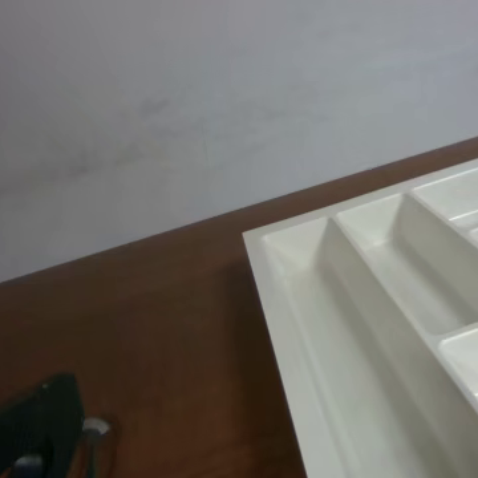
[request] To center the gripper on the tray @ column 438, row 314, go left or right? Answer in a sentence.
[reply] From the hand's current position, the tray is to the right.
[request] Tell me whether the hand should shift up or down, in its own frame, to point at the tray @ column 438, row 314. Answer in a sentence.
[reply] For pointing at the tray @ column 438, row 314, the required vertical shift in the tool frame is down.
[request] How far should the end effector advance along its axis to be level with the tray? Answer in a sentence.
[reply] Only counting the approach direction, the tray is forward of the fingertip plane by 22 centimetres.
